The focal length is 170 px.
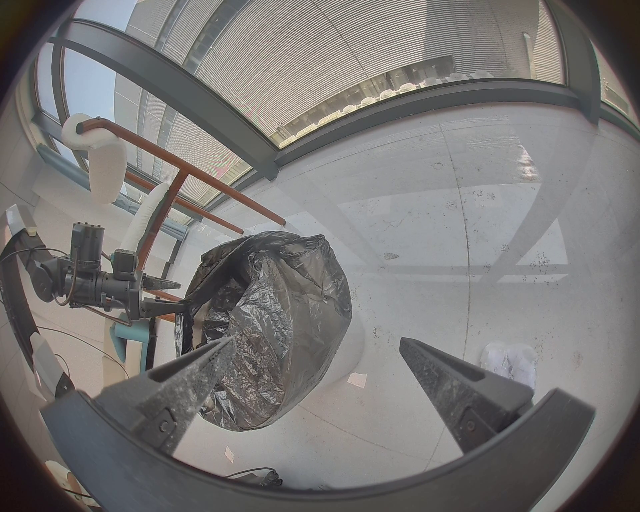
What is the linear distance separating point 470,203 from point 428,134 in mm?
276

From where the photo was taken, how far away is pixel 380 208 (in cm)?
41.2

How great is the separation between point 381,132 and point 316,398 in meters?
0.812

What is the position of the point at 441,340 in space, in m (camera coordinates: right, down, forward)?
(0.214, 0.146, 0.242)

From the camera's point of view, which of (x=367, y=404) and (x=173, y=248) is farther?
(x=173, y=248)

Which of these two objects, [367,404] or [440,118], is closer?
[367,404]

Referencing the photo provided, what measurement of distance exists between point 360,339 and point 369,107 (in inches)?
30.71

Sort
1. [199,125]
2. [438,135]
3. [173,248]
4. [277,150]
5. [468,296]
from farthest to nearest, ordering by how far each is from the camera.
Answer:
[173,248] → [277,150] → [199,125] → [438,135] → [468,296]

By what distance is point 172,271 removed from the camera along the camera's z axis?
5.592 ft

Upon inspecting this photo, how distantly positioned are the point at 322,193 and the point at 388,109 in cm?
39.1

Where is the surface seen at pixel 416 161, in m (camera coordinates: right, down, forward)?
(0.264, -0.258, 0.390)

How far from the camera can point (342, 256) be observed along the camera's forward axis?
43.2 cm

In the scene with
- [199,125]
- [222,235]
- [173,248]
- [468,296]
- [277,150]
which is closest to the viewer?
[468,296]

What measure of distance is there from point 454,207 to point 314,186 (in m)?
0.464

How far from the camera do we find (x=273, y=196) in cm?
78.0

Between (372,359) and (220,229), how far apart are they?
3.795 ft

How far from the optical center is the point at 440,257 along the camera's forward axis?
29.0 cm

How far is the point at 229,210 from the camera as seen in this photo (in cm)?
114.6

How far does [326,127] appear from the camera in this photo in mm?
647

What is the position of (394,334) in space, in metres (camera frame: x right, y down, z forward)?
(0.145, 0.147, 0.296)

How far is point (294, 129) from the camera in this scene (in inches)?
27.97

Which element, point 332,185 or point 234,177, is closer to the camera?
point 332,185

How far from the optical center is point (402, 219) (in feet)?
1.196
